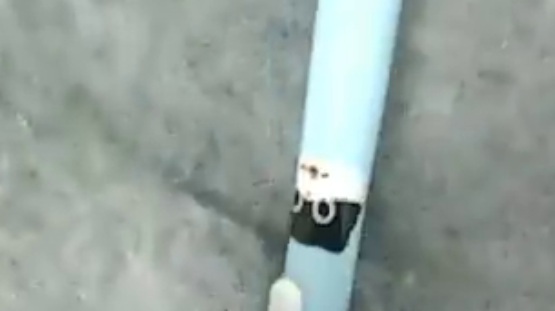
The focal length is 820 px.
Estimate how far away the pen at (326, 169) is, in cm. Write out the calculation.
Physical size ≈ 1.1 cm
Edge pixels: (297, 164), (372, 177)
Apparent size = √((372 - 297)² + (177 - 164)²) = 76 px
Depth = focal length · physical size / apparent size = 820 · 1.1 / 76 = 11.9 cm
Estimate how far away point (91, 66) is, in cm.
11.9
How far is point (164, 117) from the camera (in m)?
0.122
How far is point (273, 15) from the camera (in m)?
0.117
